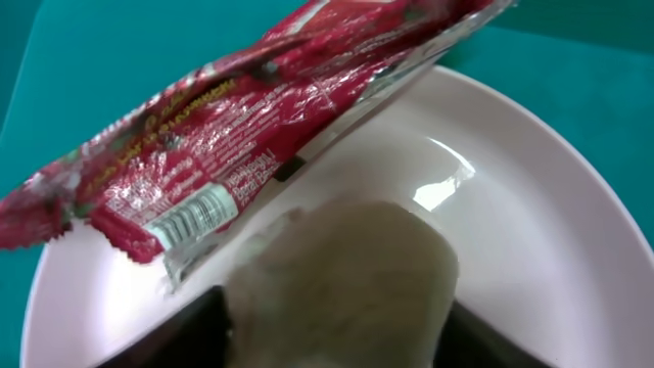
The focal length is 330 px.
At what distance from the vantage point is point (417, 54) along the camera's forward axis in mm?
77

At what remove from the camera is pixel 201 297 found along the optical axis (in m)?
0.083

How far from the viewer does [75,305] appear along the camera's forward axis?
0.112m

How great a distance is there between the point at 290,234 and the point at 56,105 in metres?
0.115

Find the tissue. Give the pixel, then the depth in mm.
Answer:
(347,276), 96 mm

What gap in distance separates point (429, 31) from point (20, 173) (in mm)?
164

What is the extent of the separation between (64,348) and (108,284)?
2.3 cm

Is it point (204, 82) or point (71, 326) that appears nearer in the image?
point (204, 82)

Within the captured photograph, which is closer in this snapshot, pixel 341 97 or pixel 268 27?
pixel 341 97

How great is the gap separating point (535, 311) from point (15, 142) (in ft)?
0.665

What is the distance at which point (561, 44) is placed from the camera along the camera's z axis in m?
0.111

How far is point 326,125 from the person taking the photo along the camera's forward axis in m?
0.087

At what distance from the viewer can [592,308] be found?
0.089 metres

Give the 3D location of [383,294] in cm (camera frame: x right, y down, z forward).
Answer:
(1.7, 3.2, 9.3)

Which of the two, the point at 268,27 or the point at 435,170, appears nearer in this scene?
the point at 435,170

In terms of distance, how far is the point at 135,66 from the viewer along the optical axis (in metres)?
0.133

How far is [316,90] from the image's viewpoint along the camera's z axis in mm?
83

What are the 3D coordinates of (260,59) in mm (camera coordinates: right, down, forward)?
(-15, -30, 80)
